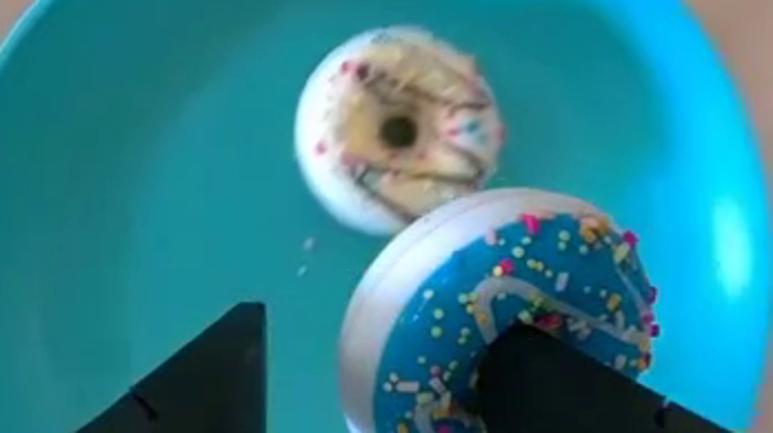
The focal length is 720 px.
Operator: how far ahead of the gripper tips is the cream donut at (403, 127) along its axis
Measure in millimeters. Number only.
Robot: 65
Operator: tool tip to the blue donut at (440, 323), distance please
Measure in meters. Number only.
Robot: 0.021
